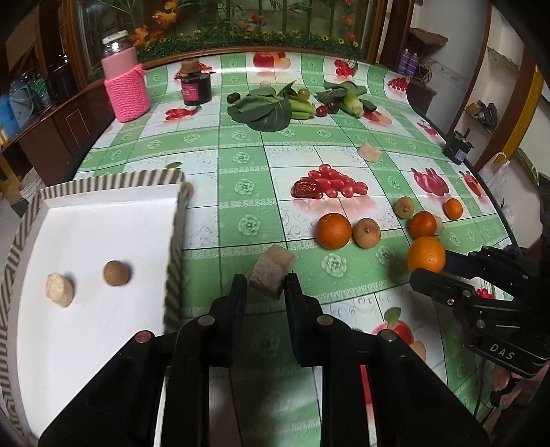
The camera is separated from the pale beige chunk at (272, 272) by 11cm.
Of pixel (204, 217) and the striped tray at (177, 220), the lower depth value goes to the striped tray at (177, 220).
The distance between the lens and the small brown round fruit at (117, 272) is 13cm.
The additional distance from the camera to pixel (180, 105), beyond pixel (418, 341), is 21cm.
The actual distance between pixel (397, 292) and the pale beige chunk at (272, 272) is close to 13cm.
